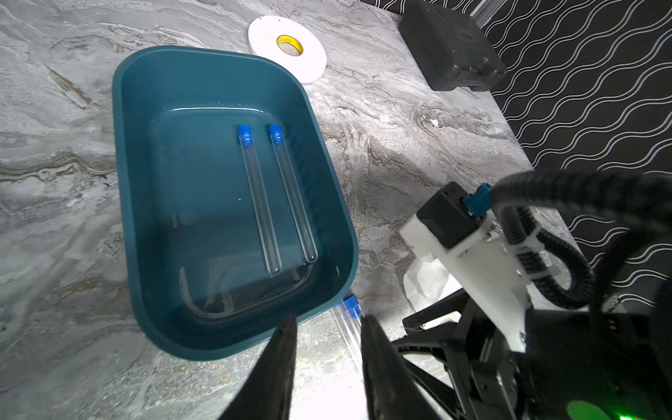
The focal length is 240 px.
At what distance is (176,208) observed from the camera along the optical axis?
0.220 metres

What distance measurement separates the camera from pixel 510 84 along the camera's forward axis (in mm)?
644

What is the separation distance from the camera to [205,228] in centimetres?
22.4

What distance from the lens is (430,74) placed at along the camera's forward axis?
1.651 feet

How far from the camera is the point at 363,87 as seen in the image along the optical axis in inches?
16.41

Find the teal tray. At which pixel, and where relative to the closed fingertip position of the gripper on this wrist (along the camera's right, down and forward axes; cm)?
(120, 145), offset (-14.6, -8.5, 6.8)

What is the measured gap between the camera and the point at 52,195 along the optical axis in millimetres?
190

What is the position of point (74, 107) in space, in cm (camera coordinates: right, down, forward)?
(-24.0, -8.0, 21.9)

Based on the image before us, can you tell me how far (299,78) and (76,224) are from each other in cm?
29.2

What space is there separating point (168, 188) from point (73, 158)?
7.6 centimetres

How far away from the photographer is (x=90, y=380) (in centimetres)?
16.1

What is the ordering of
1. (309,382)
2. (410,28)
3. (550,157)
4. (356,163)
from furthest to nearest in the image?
(550,157) > (410,28) > (356,163) > (309,382)

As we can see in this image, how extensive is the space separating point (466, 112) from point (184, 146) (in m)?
0.578

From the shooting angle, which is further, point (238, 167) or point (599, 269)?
point (238, 167)

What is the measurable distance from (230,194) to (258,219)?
0.038 metres

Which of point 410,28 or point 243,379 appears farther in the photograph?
point 410,28

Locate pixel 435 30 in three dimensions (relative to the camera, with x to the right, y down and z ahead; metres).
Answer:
(0.219, -0.327, 0.486)

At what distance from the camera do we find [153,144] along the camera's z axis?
9.09 inches
